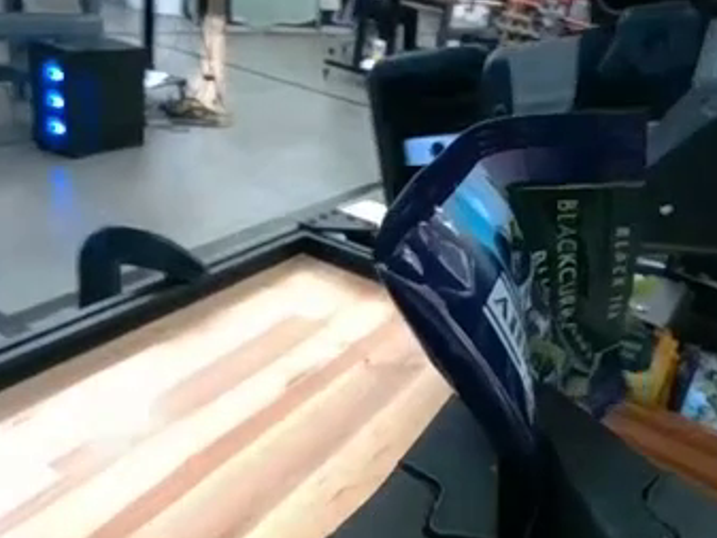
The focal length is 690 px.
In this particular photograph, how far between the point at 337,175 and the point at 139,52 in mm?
1125

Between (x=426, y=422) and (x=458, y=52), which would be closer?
(x=458, y=52)

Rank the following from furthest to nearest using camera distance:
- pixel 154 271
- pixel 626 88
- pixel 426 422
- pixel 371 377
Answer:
pixel 154 271
pixel 371 377
pixel 426 422
pixel 626 88

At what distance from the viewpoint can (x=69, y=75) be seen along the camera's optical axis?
11.056ft

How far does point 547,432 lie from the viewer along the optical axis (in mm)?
83

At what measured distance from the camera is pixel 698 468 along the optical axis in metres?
0.402

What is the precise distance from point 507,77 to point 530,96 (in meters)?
0.012

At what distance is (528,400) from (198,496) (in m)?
0.326

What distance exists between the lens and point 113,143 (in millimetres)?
3667

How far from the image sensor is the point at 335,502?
380 mm

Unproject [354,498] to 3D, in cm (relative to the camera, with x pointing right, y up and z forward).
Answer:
(-0.2, -12.8, 38.3)

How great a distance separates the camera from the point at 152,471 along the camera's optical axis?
388 millimetres

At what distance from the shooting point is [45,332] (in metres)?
0.470

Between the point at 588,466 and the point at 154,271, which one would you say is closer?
the point at 588,466

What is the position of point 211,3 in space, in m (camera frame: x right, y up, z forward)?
(-0.880, 1.633, 4.475)

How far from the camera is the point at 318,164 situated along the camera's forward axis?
3.968m

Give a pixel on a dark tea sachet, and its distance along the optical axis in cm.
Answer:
(473, 275), 8.5 cm

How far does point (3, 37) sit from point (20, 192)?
3.039 ft
